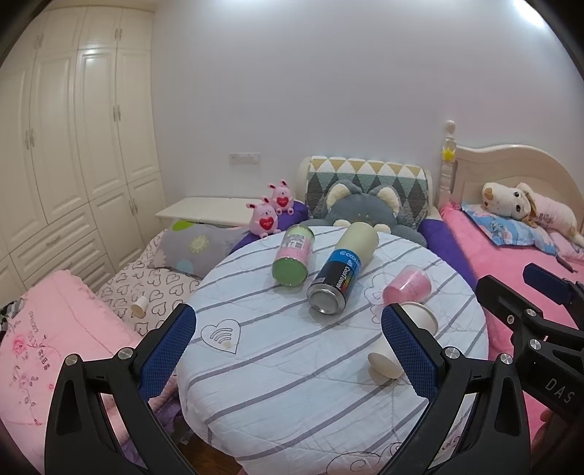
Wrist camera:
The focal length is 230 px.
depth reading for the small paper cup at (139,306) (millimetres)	853
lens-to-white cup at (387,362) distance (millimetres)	208
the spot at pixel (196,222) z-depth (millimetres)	1365
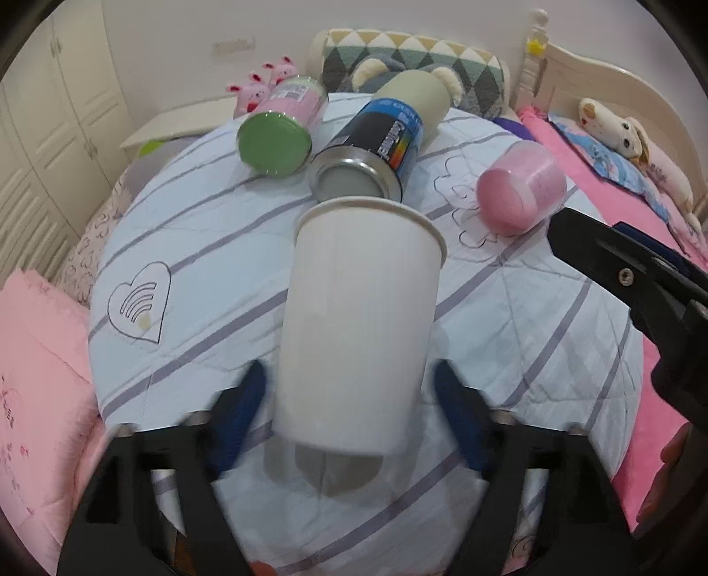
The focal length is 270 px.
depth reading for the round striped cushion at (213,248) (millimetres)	174
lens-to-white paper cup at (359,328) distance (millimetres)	88
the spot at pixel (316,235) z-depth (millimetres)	102
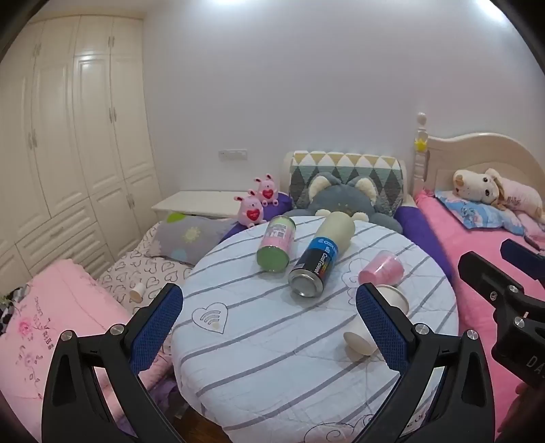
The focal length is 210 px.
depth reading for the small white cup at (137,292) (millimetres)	873
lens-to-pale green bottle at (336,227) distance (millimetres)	434
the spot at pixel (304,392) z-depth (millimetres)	194
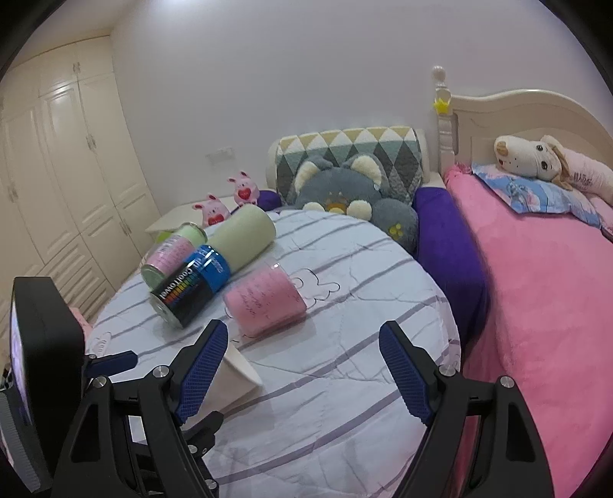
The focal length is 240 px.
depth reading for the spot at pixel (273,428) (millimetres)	157
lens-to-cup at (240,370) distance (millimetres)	156
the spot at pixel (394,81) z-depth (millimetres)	762
